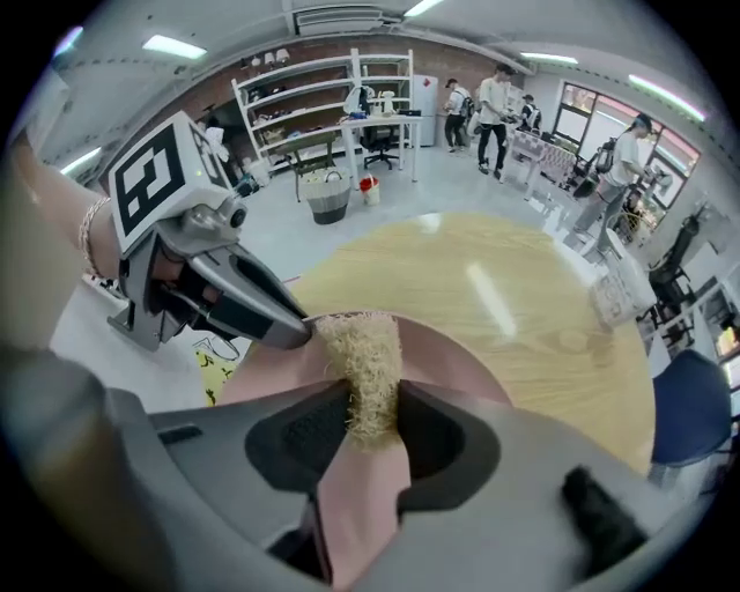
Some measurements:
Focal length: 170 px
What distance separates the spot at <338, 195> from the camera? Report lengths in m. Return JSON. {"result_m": 1.299}
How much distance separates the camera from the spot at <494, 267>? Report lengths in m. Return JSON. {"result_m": 0.193}
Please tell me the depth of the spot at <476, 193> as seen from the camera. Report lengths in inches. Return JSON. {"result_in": 72.2}
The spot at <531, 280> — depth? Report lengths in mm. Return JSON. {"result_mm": 176}
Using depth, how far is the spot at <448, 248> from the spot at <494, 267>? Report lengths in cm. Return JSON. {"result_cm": 6.5}
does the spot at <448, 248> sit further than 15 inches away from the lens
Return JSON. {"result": false}
